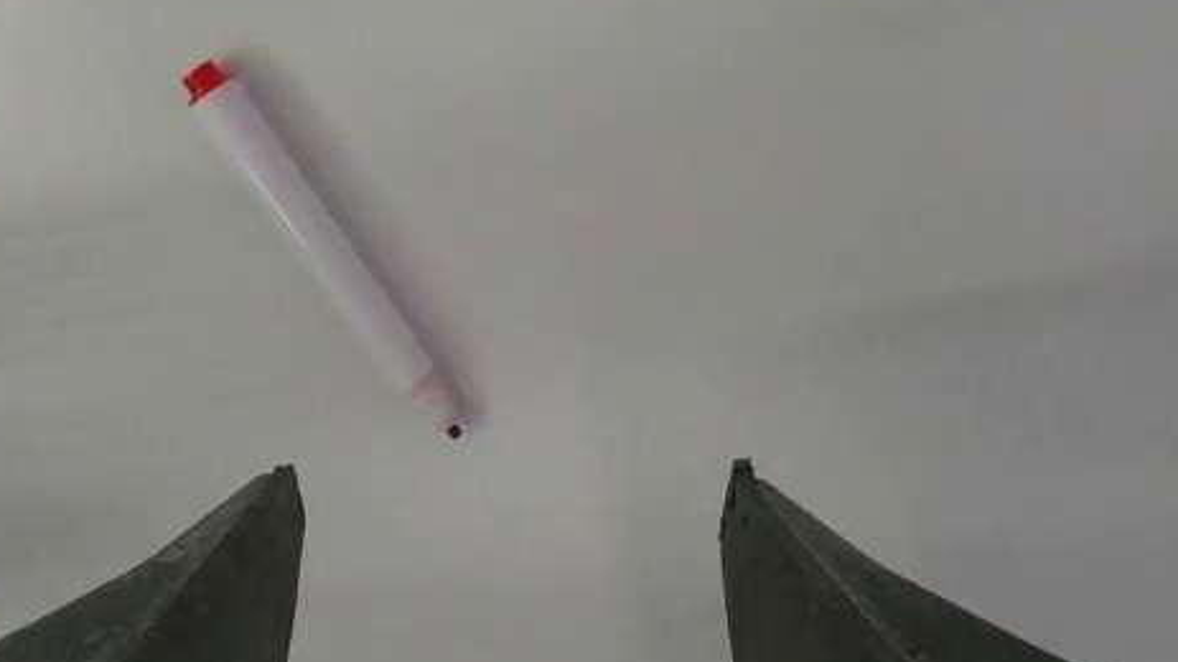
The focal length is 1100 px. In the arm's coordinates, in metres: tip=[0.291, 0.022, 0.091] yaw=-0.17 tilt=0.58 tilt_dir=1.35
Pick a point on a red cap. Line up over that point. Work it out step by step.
Red cap: pixel (209, 75)
Spot straight below the gripper: (499, 339)
Gap right in the picture ≈ -0.054 m
Gap up in the picture ≈ 0.053 m
Picture right, in the arm's axes = (cos(yaw), sin(yaw)) = (cos(-0.17), sin(-0.17)) = (0.986, -0.169)
Picture up, in the arm's axes = (-sin(yaw), cos(yaw)) = (0.169, 0.986)
Move = gap right × picture right + gap up × picture up = -0.054 × (0.986, -0.169) + 0.053 × (0.169, 0.986) = (-0.044, 0.061) m
Target = tip + move = (0.291, 0.022) + (-0.044, 0.061) = (0.247, 0.083) m
Distance to move = √((-0.044)² + 0.061²) = 0.075 m
Already lined up (within 0.02 m)? 0.075 ≥ 0.02, so no
